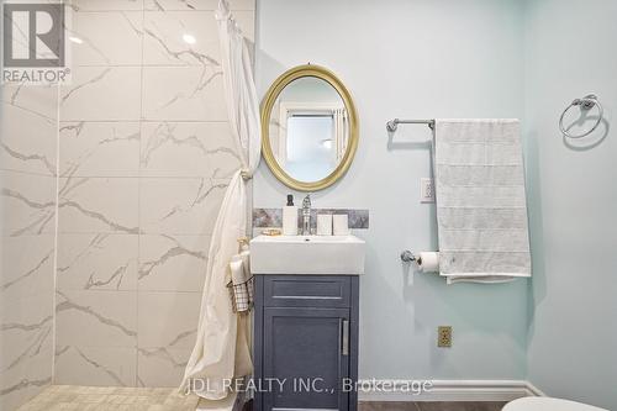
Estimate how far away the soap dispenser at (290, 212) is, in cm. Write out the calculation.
Endpoints: (290, 194), (290, 235)
Real span: about 22.3 cm
Span in pixels = 235 - 194 = 41 px
Focal length: about 310 px
Depth = focal length * real span / span in pixels = 310 * 22.3 / 41 = 168.6 cm
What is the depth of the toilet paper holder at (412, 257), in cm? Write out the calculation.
Endpoints: (400, 255), (421, 258)
Real span: about 12.1 cm
Span in pixels = sqrt((421 - 400)^2 + (258 - 255)^2) = 21 px
Depth = focal length * real span / span in pixels = 310 * 12.1 / 21 = 178.6 cm
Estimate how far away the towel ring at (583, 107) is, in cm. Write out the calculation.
Endpoints: (558, 119), (603, 119)
Real span: about 19.6 cm
Span in pixels = 603 - 558 = 45 px
Depth = focal length * real span / span in pixels = 310 * 19.6 / 45 = 135.0 cm
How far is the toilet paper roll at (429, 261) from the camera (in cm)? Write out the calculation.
Endpoints: (417, 261), (439, 261)
Real span: about 11.7 cm
Span in pixels = 439 - 417 = 22 px
Depth = focal length * real span / span in pixels = 310 * 11.7 / 22 = 164.9 cm
